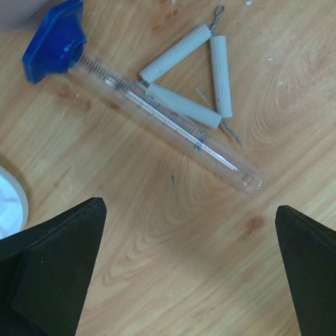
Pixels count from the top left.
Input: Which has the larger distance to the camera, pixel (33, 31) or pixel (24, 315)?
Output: pixel (33, 31)
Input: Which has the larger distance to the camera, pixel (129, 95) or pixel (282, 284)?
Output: pixel (282, 284)
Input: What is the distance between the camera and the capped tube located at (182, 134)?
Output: about 217 mm
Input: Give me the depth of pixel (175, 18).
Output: about 205 mm
